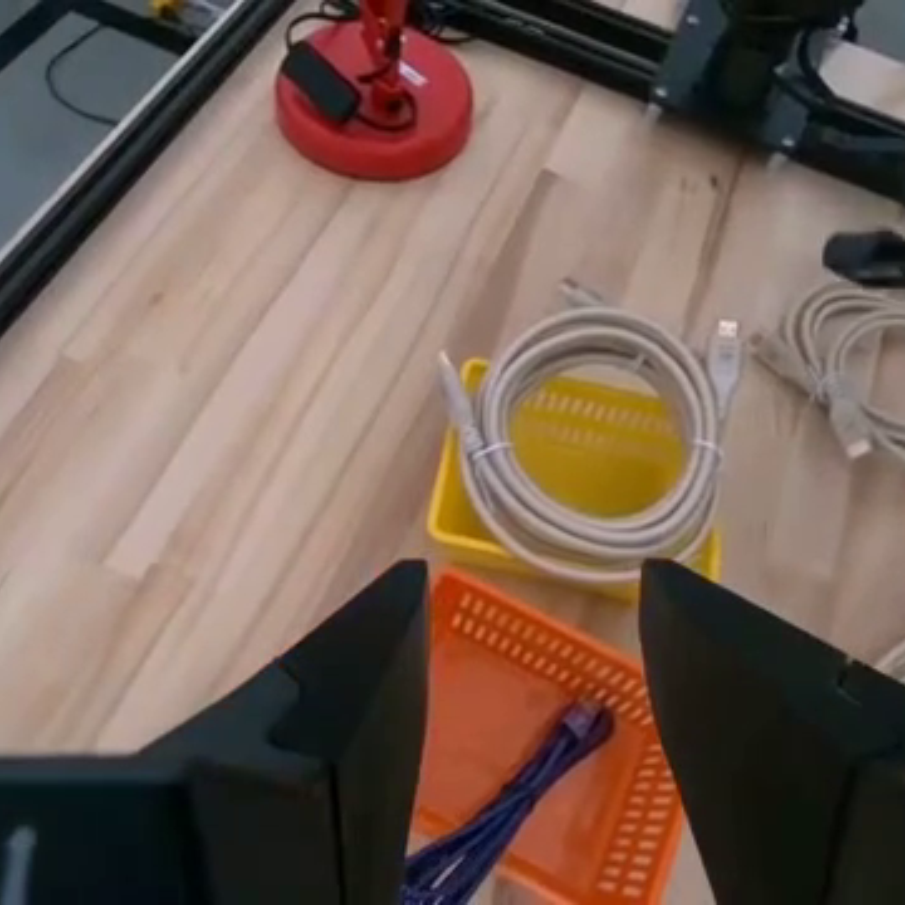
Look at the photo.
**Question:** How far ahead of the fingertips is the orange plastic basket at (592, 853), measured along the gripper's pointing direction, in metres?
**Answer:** 0.214 m

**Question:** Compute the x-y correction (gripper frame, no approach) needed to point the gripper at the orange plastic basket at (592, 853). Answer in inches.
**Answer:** right by 2.0 in, down by 10.4 in

